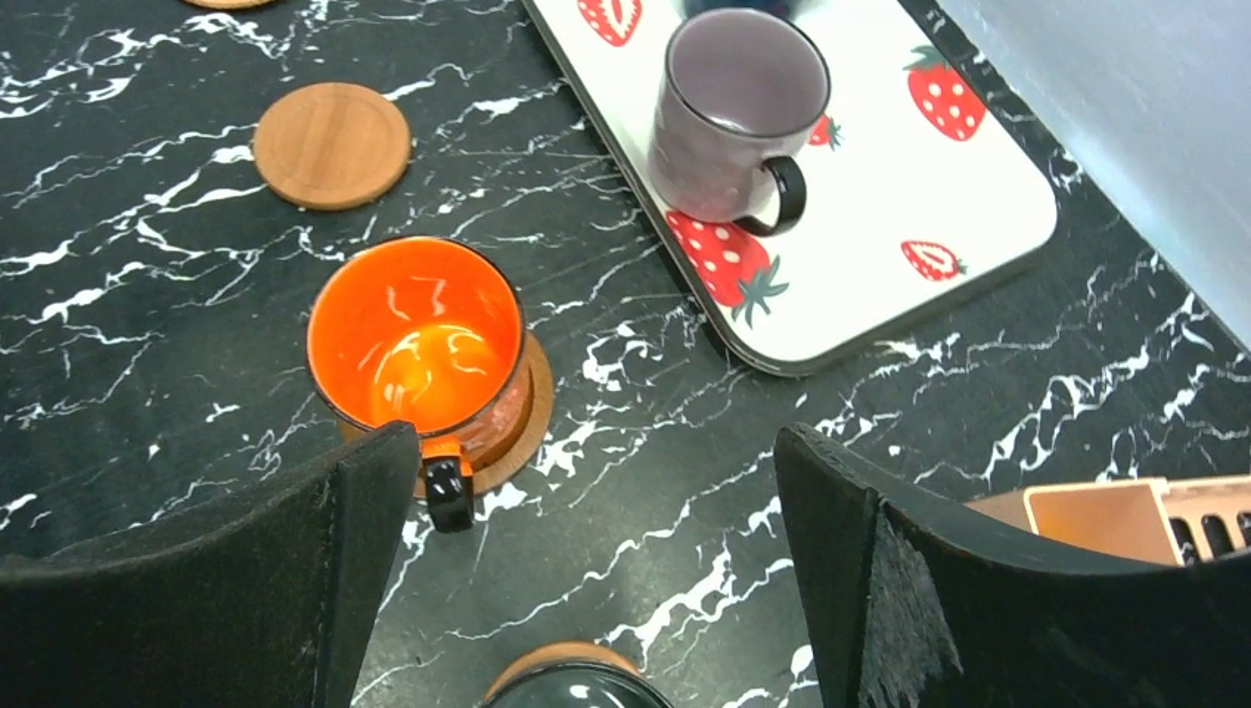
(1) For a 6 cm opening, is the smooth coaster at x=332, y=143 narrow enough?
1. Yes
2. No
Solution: 2. No
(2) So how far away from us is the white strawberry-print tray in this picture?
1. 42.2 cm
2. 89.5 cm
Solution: 1. 42.2 cm
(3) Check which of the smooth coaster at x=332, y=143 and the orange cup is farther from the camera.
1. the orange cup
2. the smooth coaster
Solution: 2. the smooth coaster
